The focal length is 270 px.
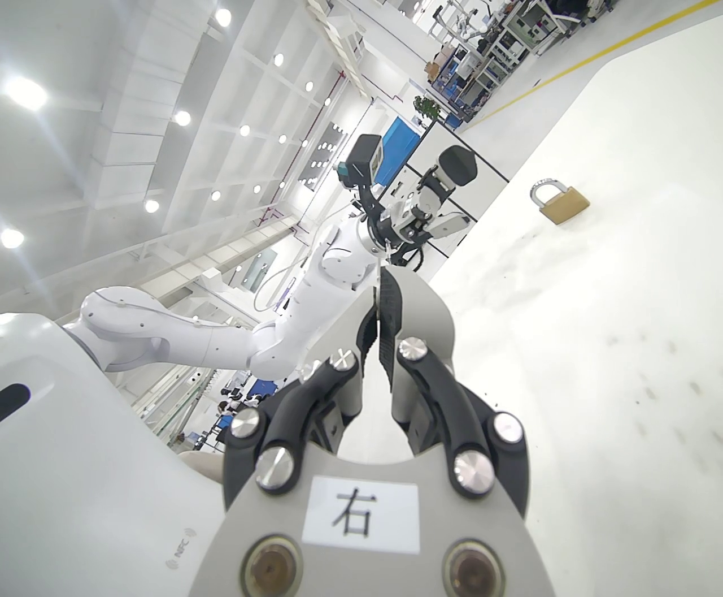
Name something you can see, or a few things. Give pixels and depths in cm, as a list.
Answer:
- high white ceiling (85, 168): 260.6 cm

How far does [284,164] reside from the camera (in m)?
6.082

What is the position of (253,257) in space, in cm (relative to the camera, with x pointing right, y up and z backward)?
(-256.8, 54.9, -604.9)

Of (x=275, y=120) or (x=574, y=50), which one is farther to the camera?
(x=275, y=120)

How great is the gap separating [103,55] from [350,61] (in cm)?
431.2

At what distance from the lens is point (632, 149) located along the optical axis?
290 mm

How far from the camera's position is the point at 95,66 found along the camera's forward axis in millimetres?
2130

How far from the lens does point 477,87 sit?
5.125 meters

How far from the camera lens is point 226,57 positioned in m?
3.333

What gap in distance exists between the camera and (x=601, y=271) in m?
0.245

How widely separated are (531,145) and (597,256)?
2942mm

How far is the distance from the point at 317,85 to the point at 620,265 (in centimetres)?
669.4

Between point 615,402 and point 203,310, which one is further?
point 203,310

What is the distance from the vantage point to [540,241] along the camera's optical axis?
0.355 meters

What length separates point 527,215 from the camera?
42.3 cm

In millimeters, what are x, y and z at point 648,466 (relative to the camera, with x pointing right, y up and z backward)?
(161, -107, -136)

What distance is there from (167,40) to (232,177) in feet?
8.068

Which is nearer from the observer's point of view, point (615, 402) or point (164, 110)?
point (615, 402)
